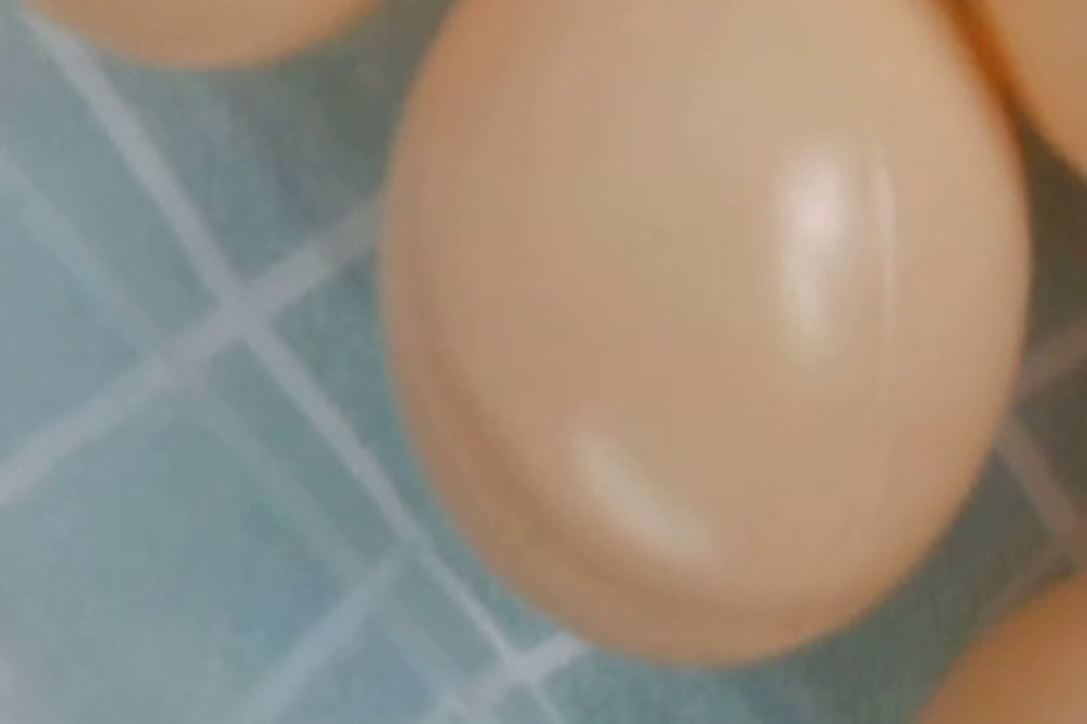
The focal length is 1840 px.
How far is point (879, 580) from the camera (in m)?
0.115
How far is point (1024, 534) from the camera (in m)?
0.144
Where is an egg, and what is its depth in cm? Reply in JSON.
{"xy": [707, 249], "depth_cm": 10.6}
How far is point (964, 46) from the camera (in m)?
0.111
